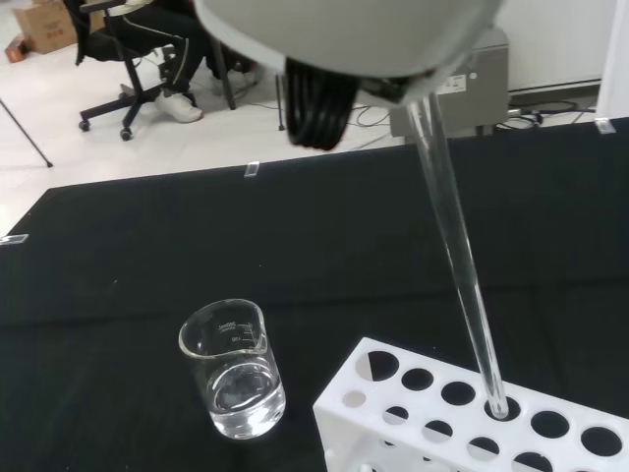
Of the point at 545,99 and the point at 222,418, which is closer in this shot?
the point at 222,418

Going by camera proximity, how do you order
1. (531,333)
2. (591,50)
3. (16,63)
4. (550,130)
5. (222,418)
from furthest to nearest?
(16,63) → (591,50) → (550,130) → (531,333) → (222,418)

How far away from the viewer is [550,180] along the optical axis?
29.50 inches

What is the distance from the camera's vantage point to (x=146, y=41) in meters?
2.990

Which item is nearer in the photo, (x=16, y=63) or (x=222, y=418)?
(x=222, y=418)

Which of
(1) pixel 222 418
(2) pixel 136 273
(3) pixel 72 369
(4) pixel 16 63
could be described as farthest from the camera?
(4) pixel 16 63

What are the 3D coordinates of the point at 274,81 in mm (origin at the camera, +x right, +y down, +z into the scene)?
(-258, -947, 3648)

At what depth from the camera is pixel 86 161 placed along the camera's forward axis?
302.4 cm

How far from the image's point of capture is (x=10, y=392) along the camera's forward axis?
59.4 cm

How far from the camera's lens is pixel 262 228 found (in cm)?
77.0

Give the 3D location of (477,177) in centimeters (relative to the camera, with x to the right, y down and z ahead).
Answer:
(20.8, -7.8, 78.5)

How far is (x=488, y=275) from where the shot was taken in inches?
24.37

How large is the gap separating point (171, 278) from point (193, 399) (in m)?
0.201

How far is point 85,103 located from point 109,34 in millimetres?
936

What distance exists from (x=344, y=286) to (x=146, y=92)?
9.766 feet

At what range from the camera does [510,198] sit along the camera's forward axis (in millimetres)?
731

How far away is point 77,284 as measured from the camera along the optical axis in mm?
734

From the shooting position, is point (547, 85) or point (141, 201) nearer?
point (141, 201)

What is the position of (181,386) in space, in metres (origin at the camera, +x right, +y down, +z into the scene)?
(-0.127, 0.140, 0.562)

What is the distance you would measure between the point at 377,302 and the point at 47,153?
9.883ft

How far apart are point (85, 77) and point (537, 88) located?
302.7 cm

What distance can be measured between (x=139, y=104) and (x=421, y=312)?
9.836ft

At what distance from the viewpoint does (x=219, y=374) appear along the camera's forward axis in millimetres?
453
